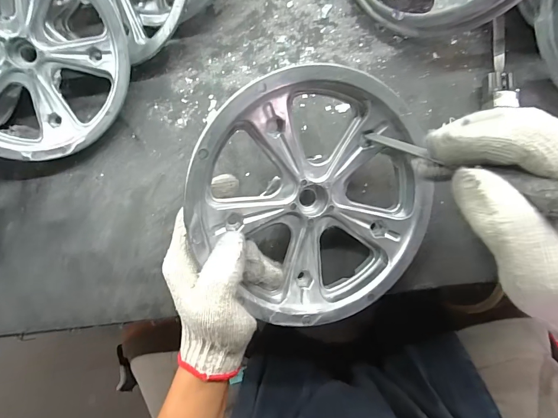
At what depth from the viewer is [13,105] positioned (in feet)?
1.33

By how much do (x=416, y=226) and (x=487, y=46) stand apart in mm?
212

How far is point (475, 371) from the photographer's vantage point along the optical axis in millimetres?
408

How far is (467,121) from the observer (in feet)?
0.67

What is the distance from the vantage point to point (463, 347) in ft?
1.39

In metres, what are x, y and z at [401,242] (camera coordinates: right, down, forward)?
(0.116, 0.032, 0.329)

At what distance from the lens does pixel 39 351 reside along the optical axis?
3.882 feet

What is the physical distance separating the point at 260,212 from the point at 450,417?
0.33 metres

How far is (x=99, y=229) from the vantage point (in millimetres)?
383

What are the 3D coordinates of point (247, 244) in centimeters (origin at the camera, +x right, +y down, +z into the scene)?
(-2.7, 3.1, 30.2)

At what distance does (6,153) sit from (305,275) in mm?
342

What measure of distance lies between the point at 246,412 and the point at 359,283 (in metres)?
0.23

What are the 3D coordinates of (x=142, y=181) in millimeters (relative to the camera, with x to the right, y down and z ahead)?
(-154, -31, 390)

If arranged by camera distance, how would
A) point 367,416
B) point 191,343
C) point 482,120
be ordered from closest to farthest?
point 482,120, point 191,343, point 367,416

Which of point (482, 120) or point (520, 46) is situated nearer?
point (482, 120)

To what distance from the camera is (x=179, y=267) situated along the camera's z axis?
0.916 ft

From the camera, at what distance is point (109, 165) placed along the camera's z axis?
1.300 ft

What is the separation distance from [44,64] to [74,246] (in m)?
0.20

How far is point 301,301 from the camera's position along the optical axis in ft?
1.02

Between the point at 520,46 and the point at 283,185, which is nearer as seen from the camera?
the point at 283,185

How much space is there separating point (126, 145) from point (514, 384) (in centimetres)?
52.3

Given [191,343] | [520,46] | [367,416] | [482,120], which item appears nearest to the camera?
[482,120]

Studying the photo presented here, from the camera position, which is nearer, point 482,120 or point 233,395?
point 482,120
